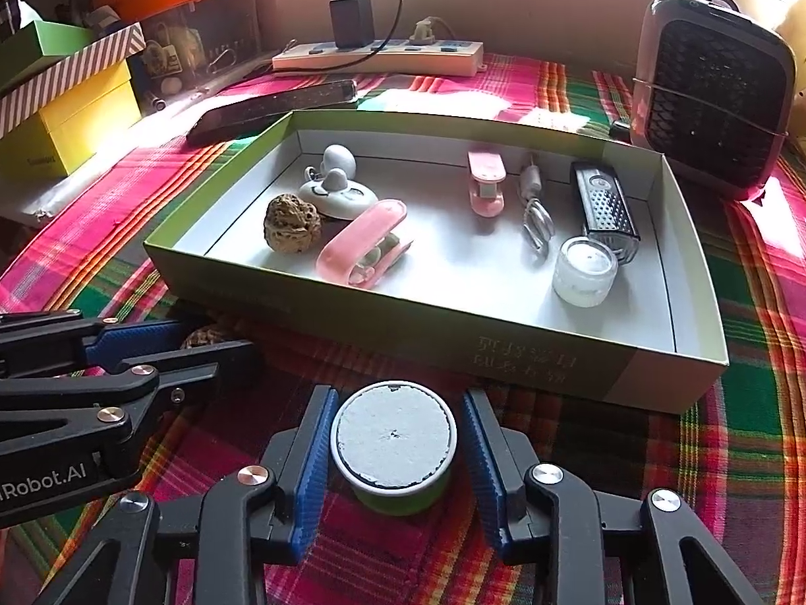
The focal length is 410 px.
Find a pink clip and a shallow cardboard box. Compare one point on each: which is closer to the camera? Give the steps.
Pink clip: pixel (340, 262), depth ≈ 16.5 cm
Shallow cardboard box: pixel (431, 315), depth ≈ 12.6 cm
Compare the depths: 12.6 < 16.5
Closer: shallow cardboard box
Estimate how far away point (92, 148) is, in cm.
37.5
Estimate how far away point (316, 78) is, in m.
0.426
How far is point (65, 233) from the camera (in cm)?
25.9
